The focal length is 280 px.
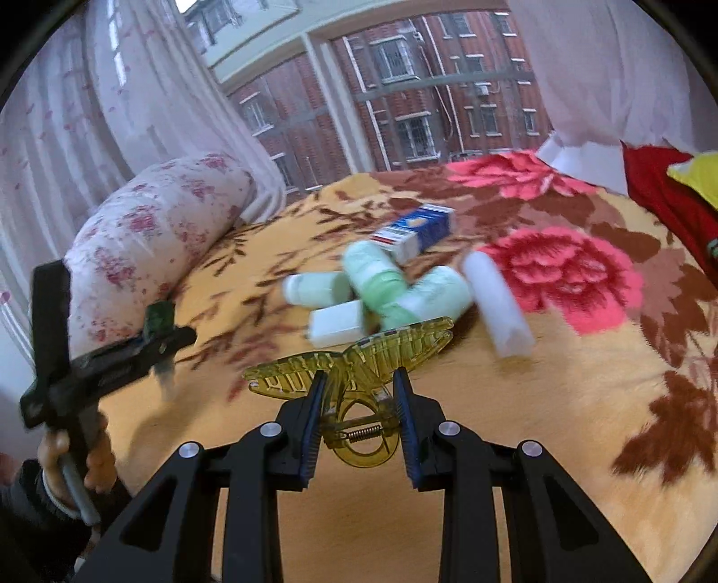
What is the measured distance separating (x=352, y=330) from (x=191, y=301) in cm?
34.2

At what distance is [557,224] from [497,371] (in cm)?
24.4

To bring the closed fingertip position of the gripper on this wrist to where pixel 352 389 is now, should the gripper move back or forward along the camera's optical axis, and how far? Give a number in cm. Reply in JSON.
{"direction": "back", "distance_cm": 2.1}

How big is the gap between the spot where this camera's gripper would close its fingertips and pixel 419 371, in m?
0.09

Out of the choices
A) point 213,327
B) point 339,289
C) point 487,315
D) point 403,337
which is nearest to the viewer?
point 403,337

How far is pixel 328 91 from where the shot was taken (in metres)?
0.45

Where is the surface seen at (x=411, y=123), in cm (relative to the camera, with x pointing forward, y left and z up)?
(55.8, -12.4, 46.0)

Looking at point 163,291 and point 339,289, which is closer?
point 339,289

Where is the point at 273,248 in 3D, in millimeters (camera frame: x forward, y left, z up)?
(489, 164, 118)

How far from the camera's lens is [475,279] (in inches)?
9.03

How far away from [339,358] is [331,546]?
4.36 inches

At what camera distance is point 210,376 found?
0.845ft

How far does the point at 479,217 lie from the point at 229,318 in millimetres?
377

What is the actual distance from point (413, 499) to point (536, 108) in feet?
2.47

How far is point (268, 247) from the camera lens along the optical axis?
50.1 cm

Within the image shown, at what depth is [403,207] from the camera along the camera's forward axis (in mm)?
440

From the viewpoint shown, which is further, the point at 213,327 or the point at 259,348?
the point at 213,327

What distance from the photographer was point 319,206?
56.0 cm

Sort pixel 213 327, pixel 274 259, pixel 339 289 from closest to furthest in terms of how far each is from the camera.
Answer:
pixel 339 289, pixel 213 327, pixel 274 259

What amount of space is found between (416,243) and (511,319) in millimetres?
163

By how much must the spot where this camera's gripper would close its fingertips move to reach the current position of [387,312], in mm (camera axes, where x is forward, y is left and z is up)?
(104, -21, 36)

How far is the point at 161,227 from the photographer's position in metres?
0.42

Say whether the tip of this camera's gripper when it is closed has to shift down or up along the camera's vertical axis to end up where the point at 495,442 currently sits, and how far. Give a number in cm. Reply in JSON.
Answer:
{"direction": "down", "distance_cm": 4.4}

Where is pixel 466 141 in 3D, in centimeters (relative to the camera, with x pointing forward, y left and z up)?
(54.6, -25.7, 41.5)

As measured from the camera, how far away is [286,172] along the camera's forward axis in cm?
67.0

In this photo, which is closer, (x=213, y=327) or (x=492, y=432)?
(x=492, y=432)

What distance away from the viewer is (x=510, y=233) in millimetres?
300
